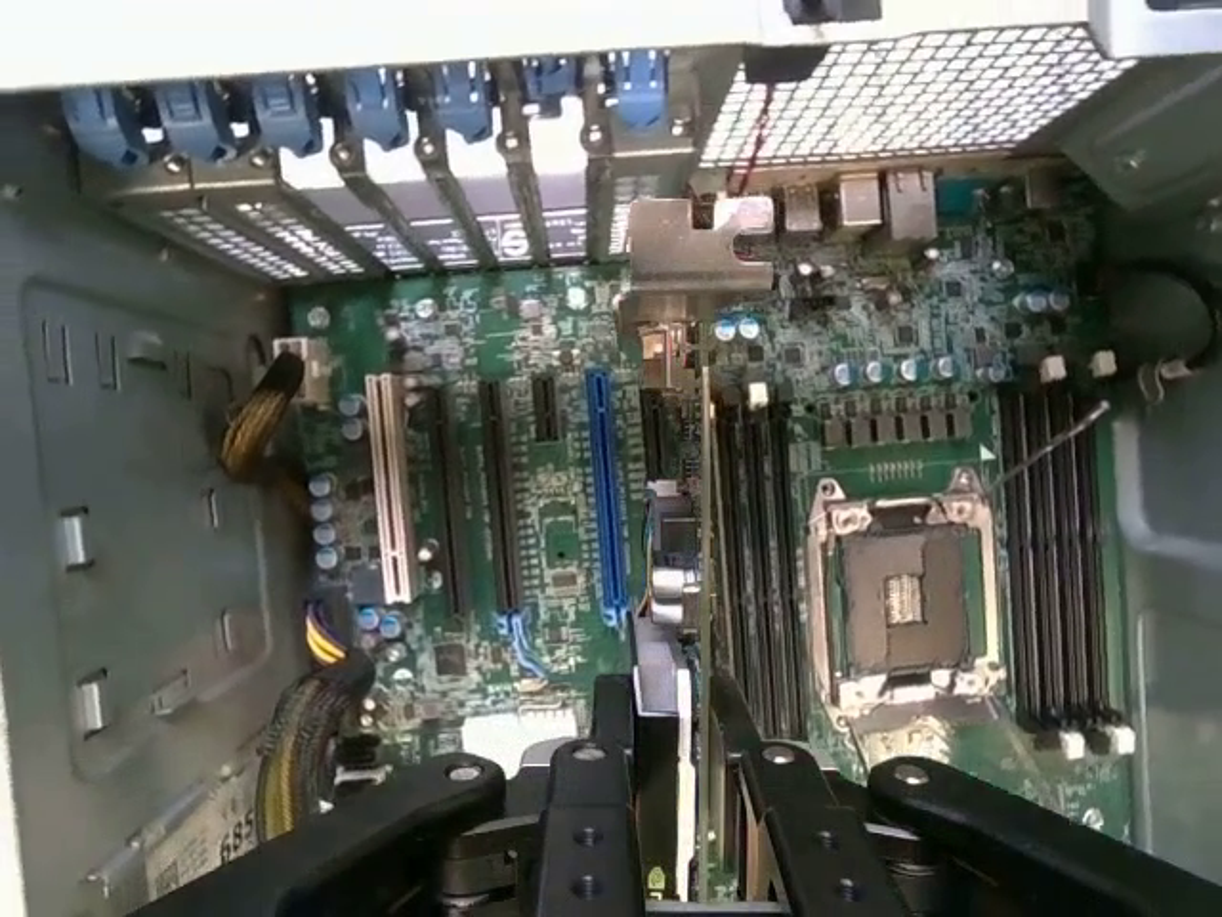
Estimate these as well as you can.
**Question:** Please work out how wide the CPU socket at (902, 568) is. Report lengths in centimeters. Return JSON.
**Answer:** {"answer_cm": 7.7}

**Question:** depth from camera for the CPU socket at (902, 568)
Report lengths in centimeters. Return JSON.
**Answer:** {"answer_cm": 29.8}

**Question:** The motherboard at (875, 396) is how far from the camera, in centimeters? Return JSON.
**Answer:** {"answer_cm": 29.7}

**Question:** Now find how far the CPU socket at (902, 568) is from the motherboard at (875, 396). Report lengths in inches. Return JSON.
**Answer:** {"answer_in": 2.7}

